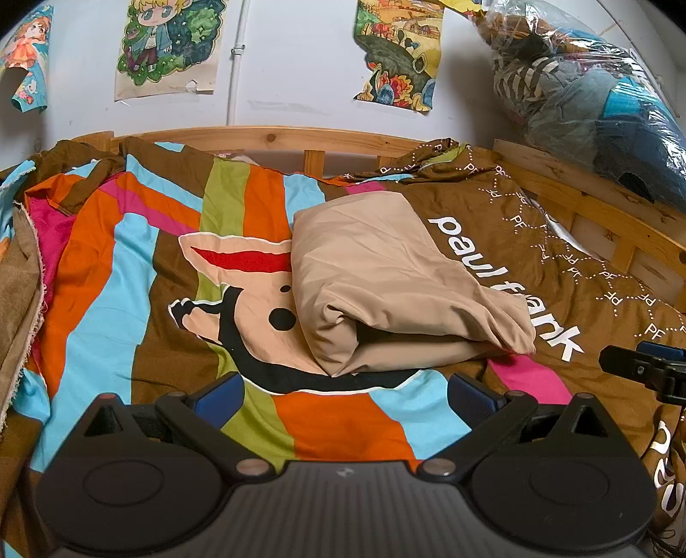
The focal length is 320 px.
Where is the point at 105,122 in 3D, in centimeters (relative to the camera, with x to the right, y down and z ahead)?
(-59.5, -42.8, 51.5)

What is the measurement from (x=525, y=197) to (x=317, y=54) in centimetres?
62.6

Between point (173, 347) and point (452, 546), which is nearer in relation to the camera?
point (452, 546)

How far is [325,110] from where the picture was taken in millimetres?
712

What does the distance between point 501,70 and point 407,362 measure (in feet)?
2.759

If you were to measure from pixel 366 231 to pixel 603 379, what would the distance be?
0.389 meters

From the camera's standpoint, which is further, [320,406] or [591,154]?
[591,154]

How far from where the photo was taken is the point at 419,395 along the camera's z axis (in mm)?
298

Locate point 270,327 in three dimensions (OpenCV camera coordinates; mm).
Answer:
(-87, 34, 349)

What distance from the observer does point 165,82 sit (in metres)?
0.532

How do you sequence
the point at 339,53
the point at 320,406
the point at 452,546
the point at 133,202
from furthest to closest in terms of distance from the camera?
1. the point at 339,53
2. the point at 133,202
3. the point at 320,406
4. the point at 452,546

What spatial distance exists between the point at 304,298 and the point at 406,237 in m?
0.228

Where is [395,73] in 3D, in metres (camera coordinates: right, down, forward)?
(0.132, -0.613, 0.702)

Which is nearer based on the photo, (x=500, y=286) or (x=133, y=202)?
(x=133, y=202)

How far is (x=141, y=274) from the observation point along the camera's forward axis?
0.296 metres

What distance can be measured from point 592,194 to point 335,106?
0.684m

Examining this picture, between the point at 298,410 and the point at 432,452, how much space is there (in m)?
0.118

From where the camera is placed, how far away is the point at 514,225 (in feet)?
2.018

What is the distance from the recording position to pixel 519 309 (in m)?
0.367

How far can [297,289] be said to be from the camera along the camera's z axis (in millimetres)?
329

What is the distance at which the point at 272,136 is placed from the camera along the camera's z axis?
2.118 ft

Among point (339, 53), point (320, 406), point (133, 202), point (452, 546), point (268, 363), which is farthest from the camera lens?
point (339, 53)

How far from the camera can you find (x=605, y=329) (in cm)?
37.8
